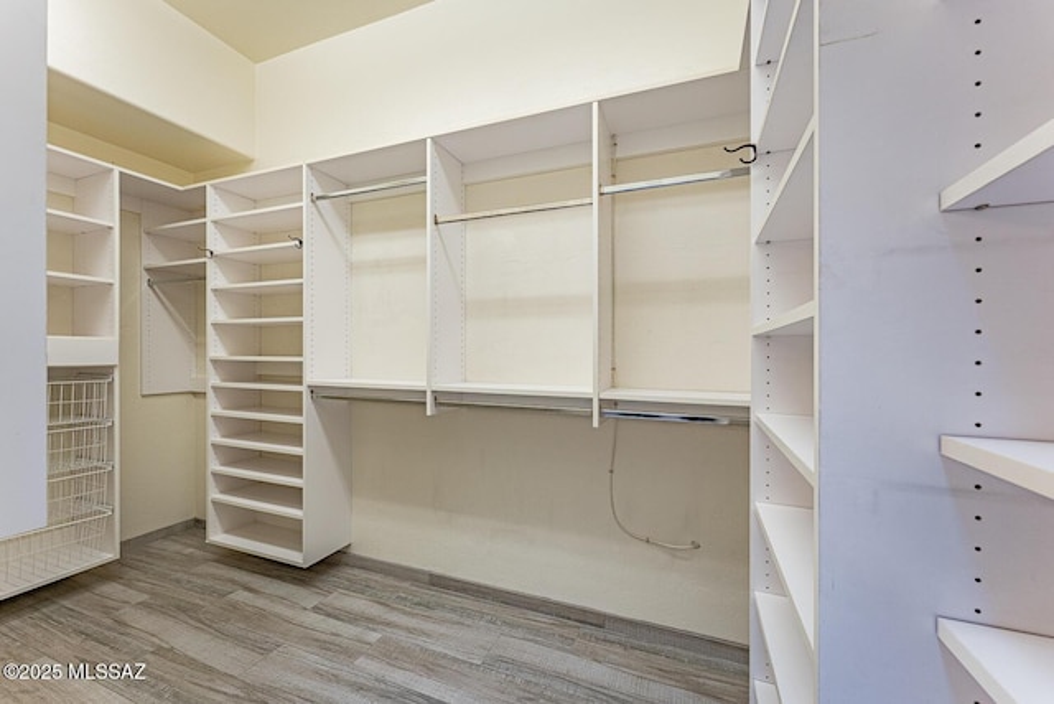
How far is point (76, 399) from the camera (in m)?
2.457
